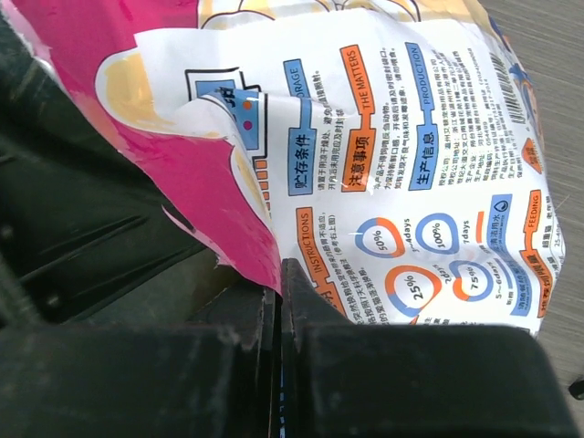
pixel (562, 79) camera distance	385 mm
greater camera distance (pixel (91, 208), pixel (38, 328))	pixel (91, 208)
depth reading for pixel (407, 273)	168 mm
